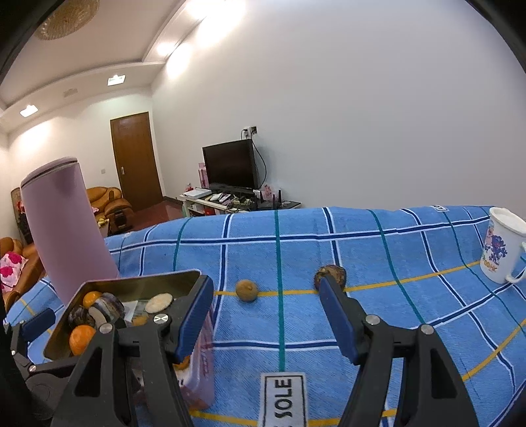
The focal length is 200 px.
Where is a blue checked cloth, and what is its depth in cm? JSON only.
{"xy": [410, 263], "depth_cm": 24.2}
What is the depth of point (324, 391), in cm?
11.9
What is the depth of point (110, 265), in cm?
27.0
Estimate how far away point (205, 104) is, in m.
2.04
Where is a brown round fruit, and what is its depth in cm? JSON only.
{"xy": [245, 288], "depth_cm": 23.3}
